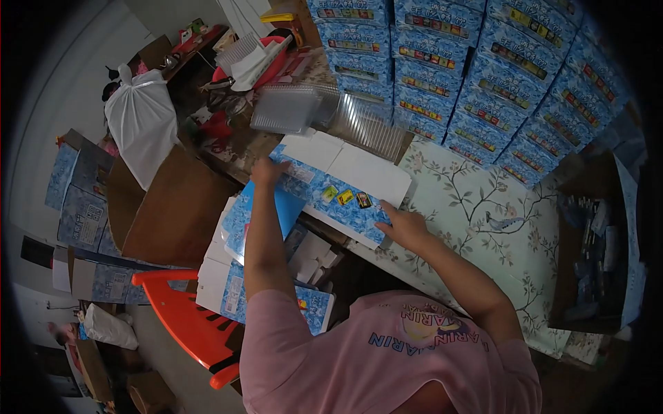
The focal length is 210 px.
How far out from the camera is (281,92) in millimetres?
595

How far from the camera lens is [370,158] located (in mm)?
557

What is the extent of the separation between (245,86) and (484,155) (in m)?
0.77

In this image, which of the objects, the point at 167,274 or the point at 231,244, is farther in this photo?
the point at 167,274

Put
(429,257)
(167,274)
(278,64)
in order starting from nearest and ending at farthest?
(429,257)
(167,274)
(278,64)

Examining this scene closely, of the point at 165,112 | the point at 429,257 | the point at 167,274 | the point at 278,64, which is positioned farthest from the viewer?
the point at 278,64

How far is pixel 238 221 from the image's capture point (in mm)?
545

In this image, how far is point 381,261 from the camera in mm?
485

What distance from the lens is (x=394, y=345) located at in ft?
0.72

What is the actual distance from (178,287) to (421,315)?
5.041ft

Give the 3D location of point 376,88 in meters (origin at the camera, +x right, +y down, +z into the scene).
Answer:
(0.117, -0.317, 0.458)

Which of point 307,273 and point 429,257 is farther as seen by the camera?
point 307,273

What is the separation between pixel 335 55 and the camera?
396 millimetres

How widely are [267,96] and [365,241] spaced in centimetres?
55.0

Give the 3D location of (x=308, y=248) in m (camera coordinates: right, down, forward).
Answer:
(-0.065, 0.108, 0.654)

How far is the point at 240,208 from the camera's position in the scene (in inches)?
21.87

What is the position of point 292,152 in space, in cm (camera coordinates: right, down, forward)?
(-10.3, -17.2, 57.4)

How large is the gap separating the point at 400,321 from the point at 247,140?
2.288ft

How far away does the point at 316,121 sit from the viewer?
612 mm

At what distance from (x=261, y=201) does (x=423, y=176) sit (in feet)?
1.37

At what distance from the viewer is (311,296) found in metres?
0.58

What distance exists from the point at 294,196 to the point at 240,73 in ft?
1.74

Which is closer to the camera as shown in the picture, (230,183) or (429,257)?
(429,257)
